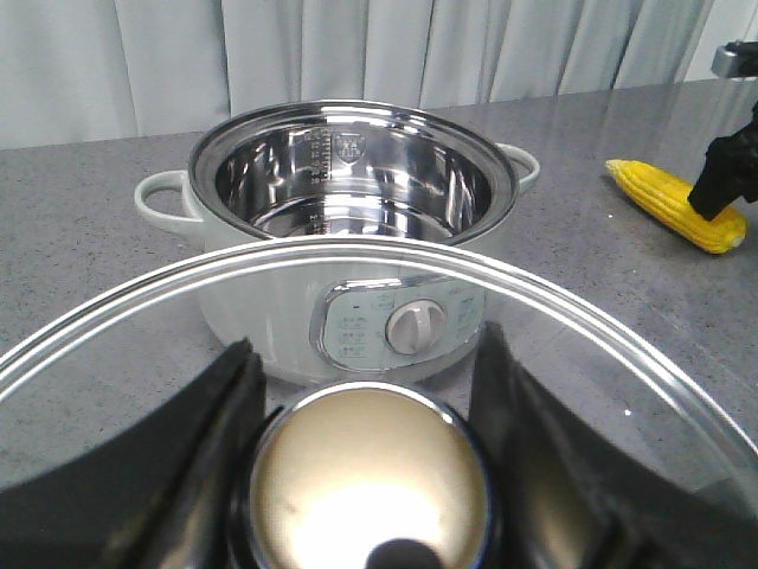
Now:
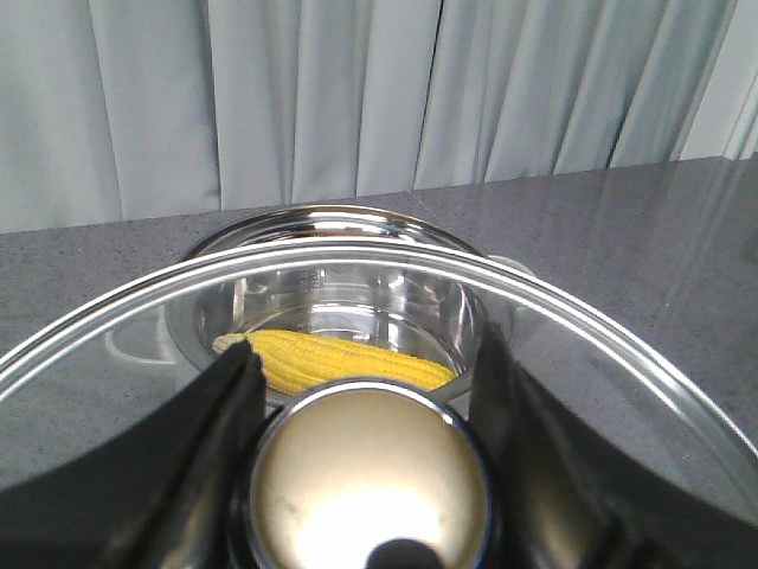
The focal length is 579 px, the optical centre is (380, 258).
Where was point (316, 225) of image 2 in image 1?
[327, 119]
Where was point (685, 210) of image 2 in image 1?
[687, 126]
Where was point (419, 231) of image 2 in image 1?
[423, 123]
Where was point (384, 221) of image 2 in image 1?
[390, 114]
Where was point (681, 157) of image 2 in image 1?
[685, 79]
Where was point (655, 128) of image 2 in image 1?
[661, 48]
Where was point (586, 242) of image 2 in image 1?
[589, 154]
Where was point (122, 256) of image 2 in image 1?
[140, 166]
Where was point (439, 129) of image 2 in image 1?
[445, 46]
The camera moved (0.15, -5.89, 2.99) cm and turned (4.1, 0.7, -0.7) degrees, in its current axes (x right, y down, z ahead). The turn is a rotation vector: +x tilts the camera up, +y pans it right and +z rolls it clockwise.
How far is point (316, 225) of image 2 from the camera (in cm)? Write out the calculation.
In image 1: (327, 119)
Lens distortion: small
Without the rotation = (327, 119) rotated by (-4.1, -0.7, 0.7) degrees = (322, 161)
Disparity in y = 161 − 225 = -64 px
Pixels from centre = 161 − 258 = -97 px
Depth = (focal length × move down − pixels from centre × move ahead) / disparity = (579 × (-5.89) − (-97) × 2.99) / (-64) = (-3410.31 − (-290.03)) / (-64) = -3120.28 / (-64) = 48.8 cm
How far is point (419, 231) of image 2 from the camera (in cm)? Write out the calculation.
In image 1: (423, 123)
Lens distortion: small
Without the rotation = (423, 123) rotated by (-4.1, -0.7, 0.7) degrees = (417, 167)
Disparity in y = 167 − 231 = -64 px
Pixels from centre = 167 − 258 = -91 px
Depth = (focal length × move down − pixels from centre × move ahead) / disparity = (579 × (-5.89) − (-91) × 2.99) / (-64) = (-3410.31 − (-272.09)) / (-64) = -3138.22 / (-64) = 49.0 cm
